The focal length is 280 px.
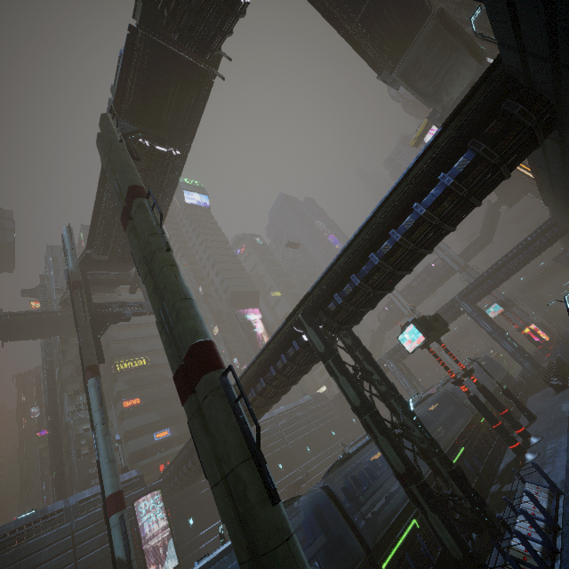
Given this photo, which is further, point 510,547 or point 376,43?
point 376,43

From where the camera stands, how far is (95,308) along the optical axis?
2634 cm

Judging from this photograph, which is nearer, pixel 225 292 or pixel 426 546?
pixel 426 546

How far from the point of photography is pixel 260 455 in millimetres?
7105

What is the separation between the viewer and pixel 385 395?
15.1 m

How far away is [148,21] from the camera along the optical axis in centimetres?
1747

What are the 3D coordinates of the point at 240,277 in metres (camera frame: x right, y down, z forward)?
(-11.71, -1.77, 75.69)

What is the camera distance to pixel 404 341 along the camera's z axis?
20.7 metres

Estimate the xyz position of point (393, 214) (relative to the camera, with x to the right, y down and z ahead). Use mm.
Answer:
(4552, -2917, 11891)

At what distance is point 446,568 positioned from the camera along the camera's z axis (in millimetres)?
10836

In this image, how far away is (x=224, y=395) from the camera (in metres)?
8.11

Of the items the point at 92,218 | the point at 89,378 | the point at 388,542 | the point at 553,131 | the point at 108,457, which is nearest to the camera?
the point at 553,131

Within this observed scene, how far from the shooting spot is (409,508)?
1357cm

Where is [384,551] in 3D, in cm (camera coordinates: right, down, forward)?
(405, 1081, 1152)

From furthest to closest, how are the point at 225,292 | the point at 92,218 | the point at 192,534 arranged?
the point at 225,292
the point at 192,534
the point at 92,218

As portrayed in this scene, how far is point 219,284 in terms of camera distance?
72.9 meters

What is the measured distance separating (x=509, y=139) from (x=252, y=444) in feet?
41.1

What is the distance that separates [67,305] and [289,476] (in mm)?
37499

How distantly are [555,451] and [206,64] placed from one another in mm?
31986

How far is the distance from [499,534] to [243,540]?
10930 millimetres

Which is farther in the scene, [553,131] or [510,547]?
[553,131]

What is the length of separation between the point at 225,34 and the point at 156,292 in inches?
645

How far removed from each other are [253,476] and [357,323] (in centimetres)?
1048
